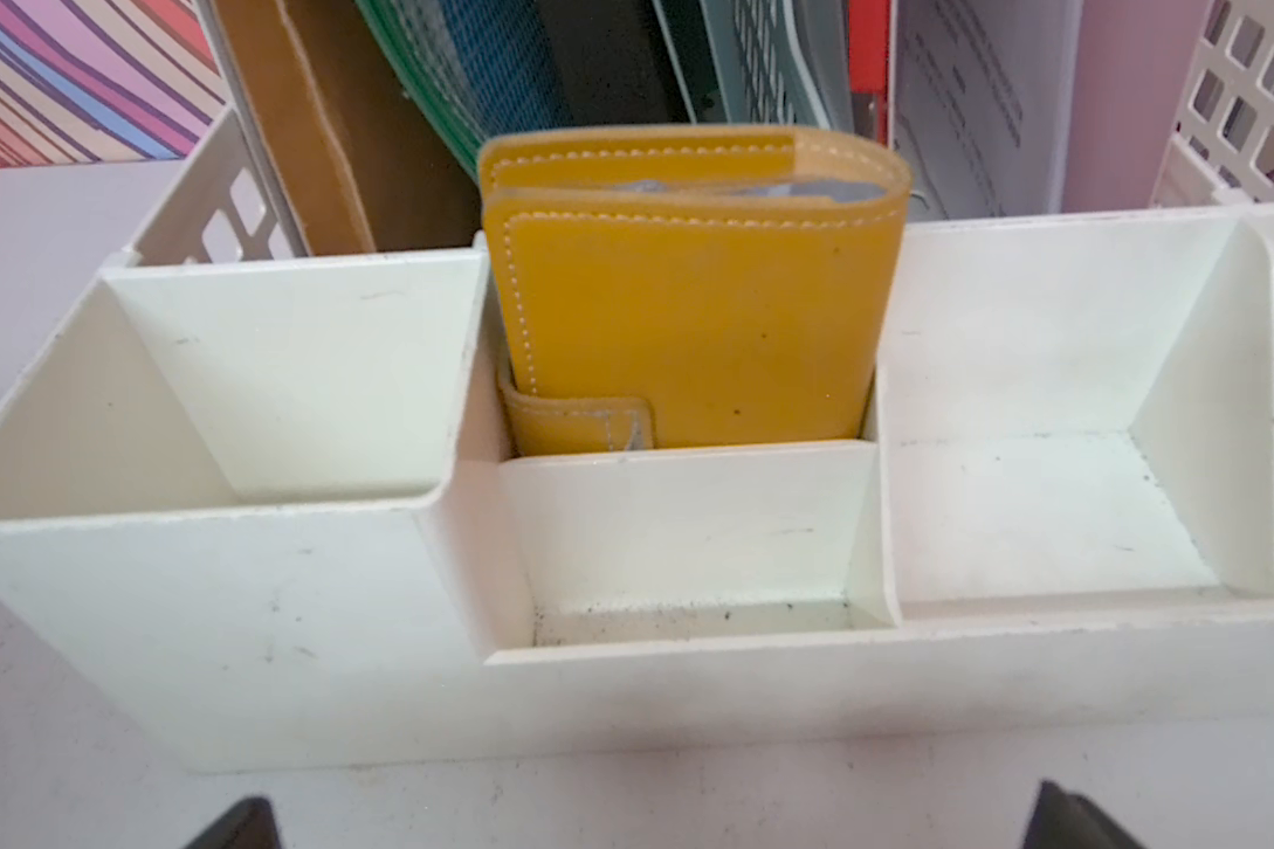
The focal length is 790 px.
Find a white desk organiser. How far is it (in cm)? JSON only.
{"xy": [310, 640], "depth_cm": 14.1}
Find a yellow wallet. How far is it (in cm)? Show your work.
Position in the image: (694, 301)
Opposite edges: (498, 295), (892, 278)
Apparent size = √((892 − 498)² + (295 − 278)²) = 394 px
Real size ≈ 7.0 cm
Depth = focal length × real size / apparent size = 790 × 7.0 / 394 = 14.0 cm
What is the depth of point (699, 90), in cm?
17.0
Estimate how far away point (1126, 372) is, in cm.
20.0
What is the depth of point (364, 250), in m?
0.17
